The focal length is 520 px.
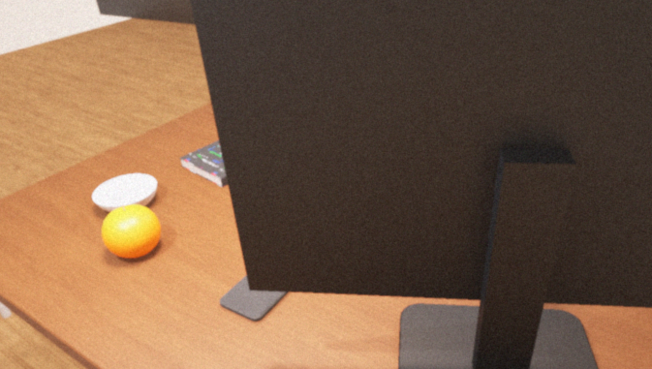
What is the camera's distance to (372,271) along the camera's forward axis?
0.519 metres

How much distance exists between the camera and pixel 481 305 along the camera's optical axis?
50.9 centimetres

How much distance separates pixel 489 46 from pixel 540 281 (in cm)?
22.0

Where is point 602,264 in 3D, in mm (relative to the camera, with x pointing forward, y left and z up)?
(474, -261, -76)

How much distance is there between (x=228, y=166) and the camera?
47.7 centimetres

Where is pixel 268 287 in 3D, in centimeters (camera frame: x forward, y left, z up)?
(55.1, 6.1, -11.0)

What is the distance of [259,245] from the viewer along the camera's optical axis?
1.713 ft

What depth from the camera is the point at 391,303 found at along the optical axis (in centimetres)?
66.7

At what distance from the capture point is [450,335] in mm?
601

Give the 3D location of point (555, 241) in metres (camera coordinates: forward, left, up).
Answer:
(0.436, -0.199, -0.049)

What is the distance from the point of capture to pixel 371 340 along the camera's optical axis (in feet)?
2.024

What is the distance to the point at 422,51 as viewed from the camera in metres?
0.395

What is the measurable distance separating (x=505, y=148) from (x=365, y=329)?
1.023ft

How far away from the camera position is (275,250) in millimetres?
523
